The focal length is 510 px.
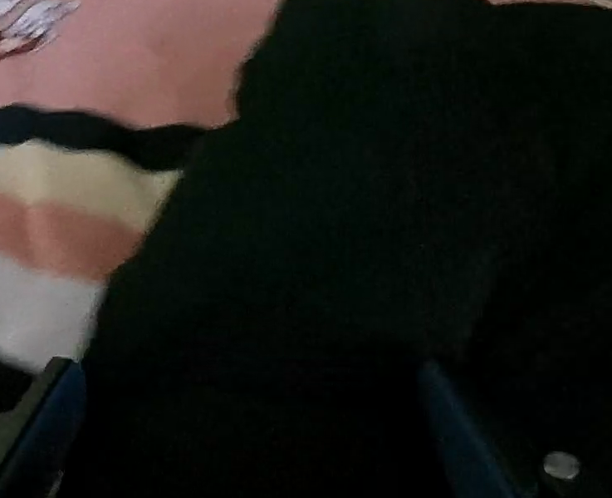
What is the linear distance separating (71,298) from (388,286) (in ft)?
0.483

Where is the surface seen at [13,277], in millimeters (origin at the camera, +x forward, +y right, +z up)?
(216, -139, -15)

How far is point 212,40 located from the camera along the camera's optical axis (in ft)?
1.313

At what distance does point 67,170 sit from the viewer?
0.265 meters

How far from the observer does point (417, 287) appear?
0.141 metres

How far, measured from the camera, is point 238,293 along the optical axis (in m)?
0.139

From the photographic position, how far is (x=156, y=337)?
0.133m

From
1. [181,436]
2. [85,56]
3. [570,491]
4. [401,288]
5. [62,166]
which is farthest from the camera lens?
[85,56]

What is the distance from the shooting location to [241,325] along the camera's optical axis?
0.134m

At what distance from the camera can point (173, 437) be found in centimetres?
11.7

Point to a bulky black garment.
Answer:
(506,206)

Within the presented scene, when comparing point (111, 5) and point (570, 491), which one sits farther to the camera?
point (111, 5)

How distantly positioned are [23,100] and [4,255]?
153 mm

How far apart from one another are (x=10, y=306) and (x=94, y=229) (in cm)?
5.8

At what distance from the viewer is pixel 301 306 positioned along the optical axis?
137mm

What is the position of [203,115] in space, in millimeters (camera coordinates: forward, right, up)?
(315, -65, 85)

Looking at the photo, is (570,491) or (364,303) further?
(364,303)

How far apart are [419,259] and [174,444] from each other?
0.084 meters
